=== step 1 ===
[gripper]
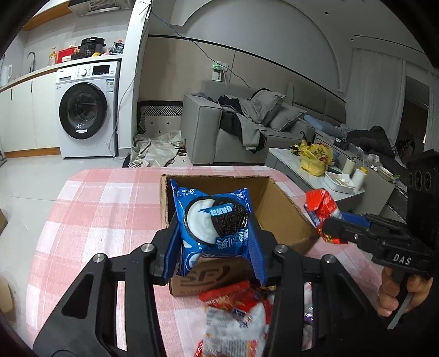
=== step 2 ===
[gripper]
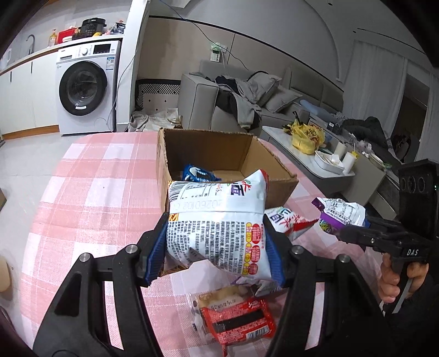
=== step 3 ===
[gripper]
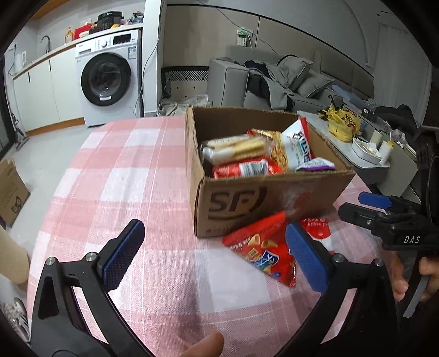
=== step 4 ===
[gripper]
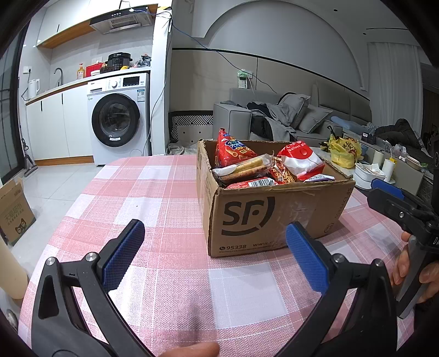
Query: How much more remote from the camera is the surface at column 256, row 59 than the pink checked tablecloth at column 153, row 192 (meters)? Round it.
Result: 1.7 meters.
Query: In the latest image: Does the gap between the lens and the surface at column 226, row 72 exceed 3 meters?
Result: No.
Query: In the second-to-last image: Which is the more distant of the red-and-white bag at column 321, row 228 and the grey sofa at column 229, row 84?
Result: The grey sofa.
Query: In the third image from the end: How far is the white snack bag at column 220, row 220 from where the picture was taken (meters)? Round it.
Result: 0.1 meters.
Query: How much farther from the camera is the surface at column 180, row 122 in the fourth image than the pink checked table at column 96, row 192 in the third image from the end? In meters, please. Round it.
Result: 2.1 meters.
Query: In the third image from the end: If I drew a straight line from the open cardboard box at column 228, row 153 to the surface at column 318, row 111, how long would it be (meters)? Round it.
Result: 2.9 meters.
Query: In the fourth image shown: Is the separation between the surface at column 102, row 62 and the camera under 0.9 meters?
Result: No.
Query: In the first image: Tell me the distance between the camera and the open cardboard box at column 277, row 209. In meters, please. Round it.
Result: 0.3 meters.
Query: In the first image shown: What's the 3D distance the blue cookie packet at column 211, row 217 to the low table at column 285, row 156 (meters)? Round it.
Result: 1.4 meters.
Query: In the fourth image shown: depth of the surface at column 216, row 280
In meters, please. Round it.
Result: 0.2 meters.
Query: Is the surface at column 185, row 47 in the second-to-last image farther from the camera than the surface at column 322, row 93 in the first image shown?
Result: No.
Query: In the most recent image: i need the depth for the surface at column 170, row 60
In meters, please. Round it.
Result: 1.9 meters.
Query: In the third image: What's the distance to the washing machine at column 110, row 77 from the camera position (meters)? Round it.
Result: 1.4 meters.
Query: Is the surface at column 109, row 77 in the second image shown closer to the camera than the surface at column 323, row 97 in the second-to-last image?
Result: Yes.
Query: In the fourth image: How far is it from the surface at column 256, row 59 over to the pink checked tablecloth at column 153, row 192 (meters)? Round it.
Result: 2.6 meters.
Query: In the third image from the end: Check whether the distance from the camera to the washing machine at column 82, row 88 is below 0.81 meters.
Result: No.
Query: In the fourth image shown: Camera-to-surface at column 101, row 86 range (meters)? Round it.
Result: 1.4 meters.
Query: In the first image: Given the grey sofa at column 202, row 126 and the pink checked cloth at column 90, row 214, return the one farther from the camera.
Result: The grey sofa.
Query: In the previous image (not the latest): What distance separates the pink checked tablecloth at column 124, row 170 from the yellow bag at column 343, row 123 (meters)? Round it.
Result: 1.2 meters.
